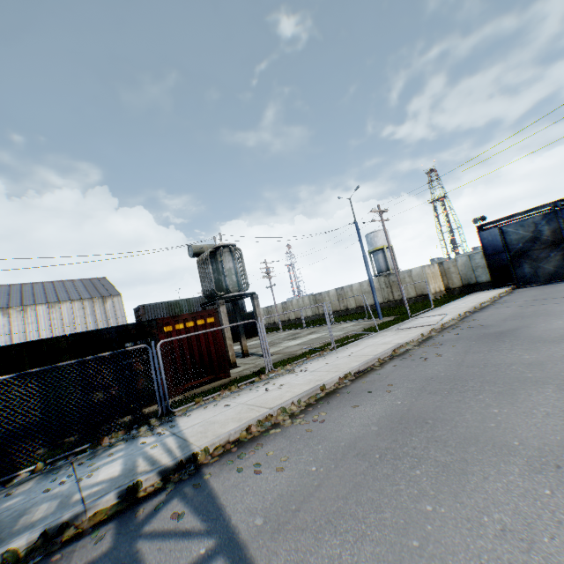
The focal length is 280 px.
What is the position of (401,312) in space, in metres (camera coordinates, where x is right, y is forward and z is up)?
(9.30, 21.95, -2.37)

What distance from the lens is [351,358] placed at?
411 inches

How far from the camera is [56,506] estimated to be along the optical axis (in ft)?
14.8

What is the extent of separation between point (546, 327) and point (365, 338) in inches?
266

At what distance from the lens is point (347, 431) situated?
5.26m

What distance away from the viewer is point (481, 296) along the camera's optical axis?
21.8 m

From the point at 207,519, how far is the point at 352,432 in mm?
2731

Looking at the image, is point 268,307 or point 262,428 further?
point 268,307

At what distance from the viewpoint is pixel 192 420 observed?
7.29m

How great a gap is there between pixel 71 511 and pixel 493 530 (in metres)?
5.51

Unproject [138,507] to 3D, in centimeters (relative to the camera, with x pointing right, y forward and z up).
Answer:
(-220, 433, -346)

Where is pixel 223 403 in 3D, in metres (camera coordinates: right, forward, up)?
(-1.72, 8.28, -3.56)

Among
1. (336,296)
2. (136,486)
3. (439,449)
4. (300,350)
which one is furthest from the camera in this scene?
(336,296)

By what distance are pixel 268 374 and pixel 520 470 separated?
769cm

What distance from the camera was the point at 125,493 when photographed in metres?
4.61

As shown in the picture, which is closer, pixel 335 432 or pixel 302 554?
pixel 302 554

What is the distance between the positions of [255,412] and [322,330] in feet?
54.5

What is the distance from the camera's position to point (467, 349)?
8.90 metres

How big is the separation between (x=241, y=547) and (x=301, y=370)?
6.88 metres

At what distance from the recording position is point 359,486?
3.69m

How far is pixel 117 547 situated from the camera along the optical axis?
11.6 feet

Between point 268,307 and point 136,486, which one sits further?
point 268,307

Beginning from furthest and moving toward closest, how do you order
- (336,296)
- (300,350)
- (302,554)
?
(336,296) → (300,350) → (302,554)
